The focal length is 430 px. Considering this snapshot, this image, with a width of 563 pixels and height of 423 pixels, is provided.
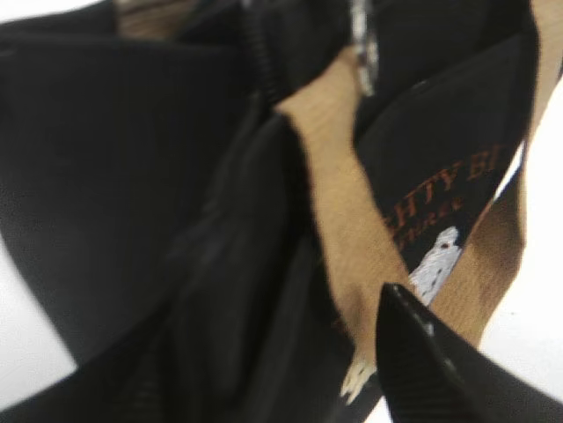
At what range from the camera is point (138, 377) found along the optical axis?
0.074 m

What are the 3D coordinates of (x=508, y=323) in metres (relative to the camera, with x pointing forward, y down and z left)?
(0.214, 0.061, -0.110)

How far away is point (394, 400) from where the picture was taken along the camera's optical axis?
0.100 metres

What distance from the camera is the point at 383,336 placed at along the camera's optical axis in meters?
0.108

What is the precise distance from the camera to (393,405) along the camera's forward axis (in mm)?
101

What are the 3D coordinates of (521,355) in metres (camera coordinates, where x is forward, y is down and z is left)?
(0.207, 0.074, -0.113)

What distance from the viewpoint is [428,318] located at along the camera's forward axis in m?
0.096

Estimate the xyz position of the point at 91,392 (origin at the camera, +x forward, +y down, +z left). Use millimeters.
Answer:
(68, 30, 30)

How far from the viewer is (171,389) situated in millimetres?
91

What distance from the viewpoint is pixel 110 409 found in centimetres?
6.4

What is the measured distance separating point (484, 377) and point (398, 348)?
0.025 metres

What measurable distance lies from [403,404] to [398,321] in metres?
0.018

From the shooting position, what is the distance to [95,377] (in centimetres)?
7.3

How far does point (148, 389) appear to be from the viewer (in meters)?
0.076
